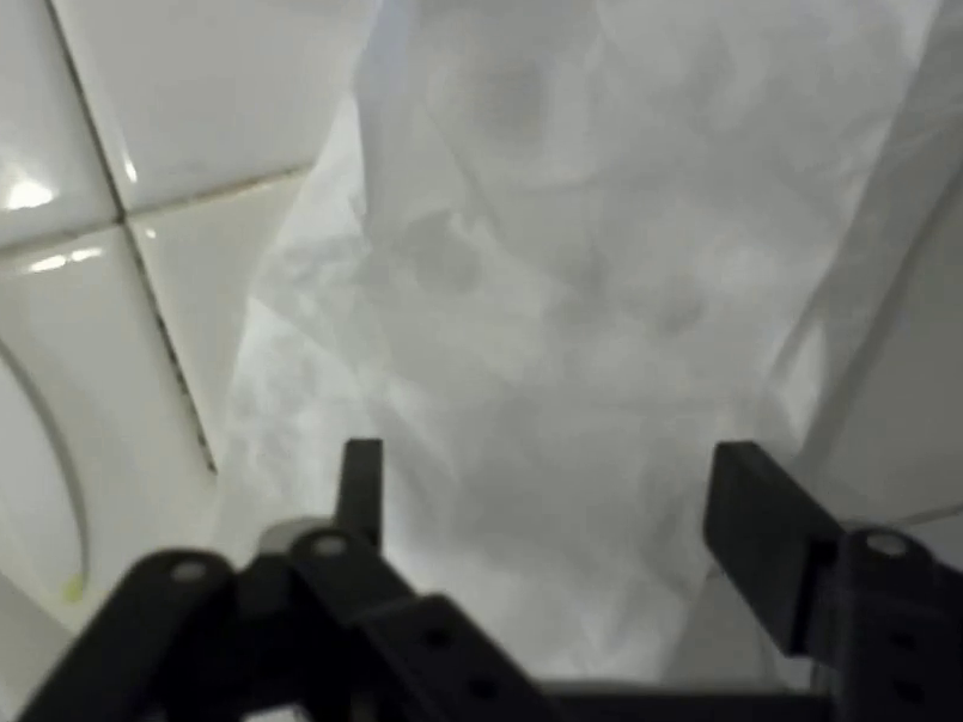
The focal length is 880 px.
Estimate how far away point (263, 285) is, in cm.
17.5
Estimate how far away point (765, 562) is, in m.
0.142
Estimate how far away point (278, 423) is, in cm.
18.4
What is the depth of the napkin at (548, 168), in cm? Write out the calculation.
Actual span ≈ 11.5 cm
Opposite edges: (361, 57), (854, 351)
Span in pixels = sqrt((854 - 361)^2 + (351 - 57)^2) = 574 px
Depth = focal length * actual span / span in pixels = 880 * 11.5 / 574 = 17.6 cm
